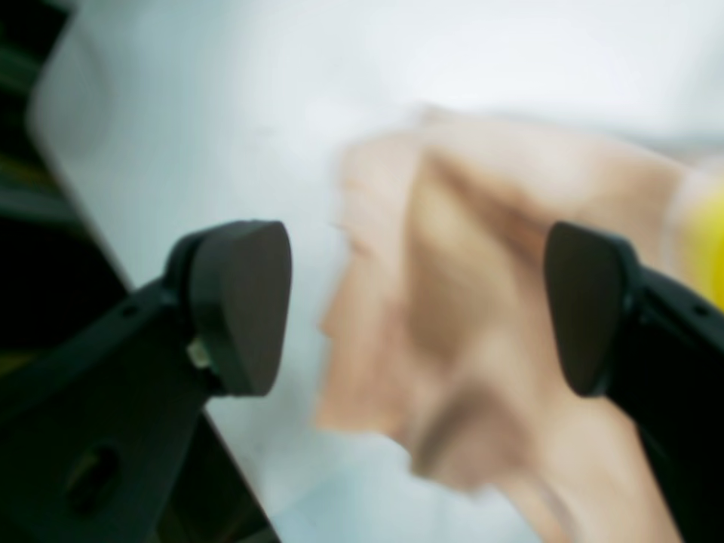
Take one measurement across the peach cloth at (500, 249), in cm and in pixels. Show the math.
Actual size ≈ 20.2 cm
Opposite edges: (497, 486), (502, 120)
Size in the image = √((502 - 497)² + (486 - 120)²) = 366 px
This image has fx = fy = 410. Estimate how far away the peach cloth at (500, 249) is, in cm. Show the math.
Distance = focal length · actual size / size in the image = 410 · 20.2 / 366 = 22.6 cm
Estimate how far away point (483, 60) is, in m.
0.255
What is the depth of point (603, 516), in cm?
19.2
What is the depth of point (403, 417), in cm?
24.2
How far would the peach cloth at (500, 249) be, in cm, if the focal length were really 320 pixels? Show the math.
Distance = focal length · actual size / size in the image = 320 · 20.2 / 366 = 17.7 cm
